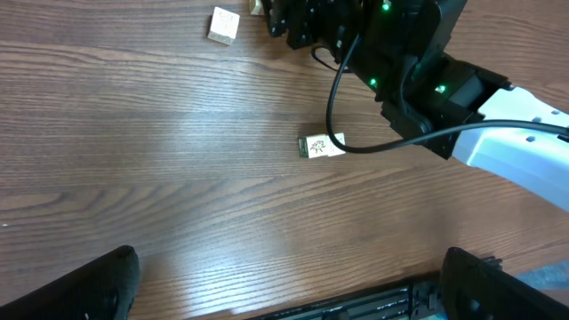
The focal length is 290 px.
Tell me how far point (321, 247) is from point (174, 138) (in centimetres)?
27.1

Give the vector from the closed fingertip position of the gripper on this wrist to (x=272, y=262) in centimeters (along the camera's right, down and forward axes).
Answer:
(-1.8, 11.6, 32.9)

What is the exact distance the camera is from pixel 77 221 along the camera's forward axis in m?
0.330

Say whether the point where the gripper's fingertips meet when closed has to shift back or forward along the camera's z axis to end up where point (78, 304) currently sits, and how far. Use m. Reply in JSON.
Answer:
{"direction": "back", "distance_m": 0.028}

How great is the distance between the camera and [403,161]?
1.638 feet

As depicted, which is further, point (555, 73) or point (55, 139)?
point (555, 73)

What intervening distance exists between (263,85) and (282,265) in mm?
262

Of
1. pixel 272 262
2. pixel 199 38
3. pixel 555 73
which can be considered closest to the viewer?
pixel 199 38

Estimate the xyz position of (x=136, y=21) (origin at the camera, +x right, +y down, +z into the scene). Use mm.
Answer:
(-173, -162, 333)

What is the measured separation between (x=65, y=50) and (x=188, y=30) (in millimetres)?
133

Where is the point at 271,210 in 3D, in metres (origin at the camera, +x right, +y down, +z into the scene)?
(-0.020, 0.071, 0.417)

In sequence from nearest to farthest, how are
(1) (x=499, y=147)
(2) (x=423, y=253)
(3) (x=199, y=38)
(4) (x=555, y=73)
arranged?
(1) (x=499, y=147) → (3) (x=199, y=38) → (2) (x=423, y=253) → (4) (x=555, y=73)

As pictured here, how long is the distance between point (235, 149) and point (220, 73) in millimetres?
101

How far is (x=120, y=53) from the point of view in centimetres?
33.0

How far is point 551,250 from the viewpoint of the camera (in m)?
0.691

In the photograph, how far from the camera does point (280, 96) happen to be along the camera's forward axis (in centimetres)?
40.6

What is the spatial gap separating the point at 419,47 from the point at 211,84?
245 millimetres

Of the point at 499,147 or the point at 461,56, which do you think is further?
the point at 461,56

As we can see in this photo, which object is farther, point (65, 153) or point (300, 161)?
point (300, 161)

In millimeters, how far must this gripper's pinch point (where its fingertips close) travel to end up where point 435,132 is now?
212

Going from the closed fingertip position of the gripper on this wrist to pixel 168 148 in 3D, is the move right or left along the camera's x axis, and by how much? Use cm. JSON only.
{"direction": "left", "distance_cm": 14.5}

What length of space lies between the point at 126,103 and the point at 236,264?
0.829 feet

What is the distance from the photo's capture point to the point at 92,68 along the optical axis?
32.1cm

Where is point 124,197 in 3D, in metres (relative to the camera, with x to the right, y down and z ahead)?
(-0.193, 0.044, 0.345)

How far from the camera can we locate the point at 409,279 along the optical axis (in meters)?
0.525

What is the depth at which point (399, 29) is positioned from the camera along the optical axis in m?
0.239

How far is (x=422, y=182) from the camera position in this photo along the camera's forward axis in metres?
0.520
